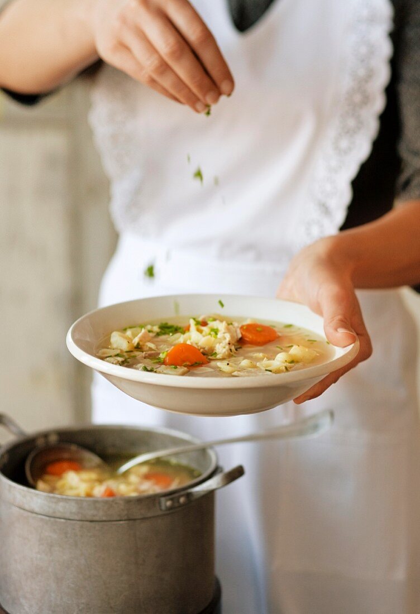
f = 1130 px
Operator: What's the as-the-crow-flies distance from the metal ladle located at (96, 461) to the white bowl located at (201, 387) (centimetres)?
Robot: 35.9 cm
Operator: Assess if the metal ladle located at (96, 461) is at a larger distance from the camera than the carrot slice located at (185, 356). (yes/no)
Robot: yes
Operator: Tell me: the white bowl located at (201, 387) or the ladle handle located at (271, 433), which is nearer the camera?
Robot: the white bowl
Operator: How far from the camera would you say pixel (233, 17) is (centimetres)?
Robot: 121.1 cm
